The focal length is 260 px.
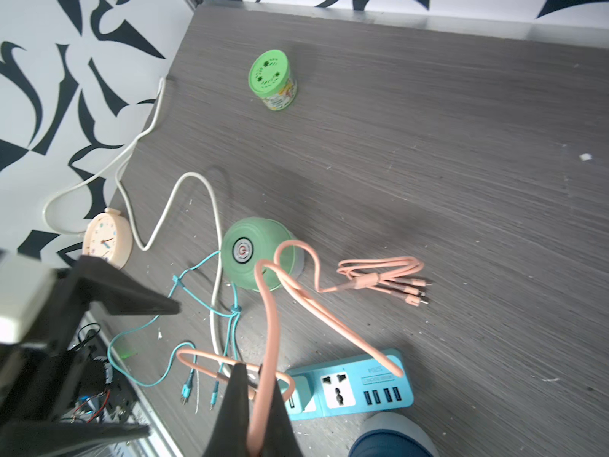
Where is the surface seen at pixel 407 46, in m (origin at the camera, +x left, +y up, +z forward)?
(-0.141, 0.241, 0.391)

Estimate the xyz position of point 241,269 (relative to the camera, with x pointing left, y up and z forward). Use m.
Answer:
(0.075, -0.045, 0.288)

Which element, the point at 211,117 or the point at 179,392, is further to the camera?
the point at 211,117

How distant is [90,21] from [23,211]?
40.4 cm

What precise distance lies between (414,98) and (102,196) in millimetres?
722

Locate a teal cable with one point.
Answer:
(235, 310)

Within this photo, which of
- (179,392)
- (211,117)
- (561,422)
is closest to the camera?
(561,422)

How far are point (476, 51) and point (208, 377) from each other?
1.895ft

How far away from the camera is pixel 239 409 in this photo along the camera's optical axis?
0.225 feet

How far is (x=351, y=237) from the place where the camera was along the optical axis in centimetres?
36.7

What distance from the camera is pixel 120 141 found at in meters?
0.587

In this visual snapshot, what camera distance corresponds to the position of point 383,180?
368 millimetres

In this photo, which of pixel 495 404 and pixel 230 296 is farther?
pixel 230 296

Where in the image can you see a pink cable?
[272,317]

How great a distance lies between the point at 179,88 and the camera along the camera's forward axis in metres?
0.546

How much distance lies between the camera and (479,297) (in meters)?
0.313

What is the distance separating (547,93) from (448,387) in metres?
0.322

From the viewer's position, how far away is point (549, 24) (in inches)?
13.57

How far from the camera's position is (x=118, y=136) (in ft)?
1.896
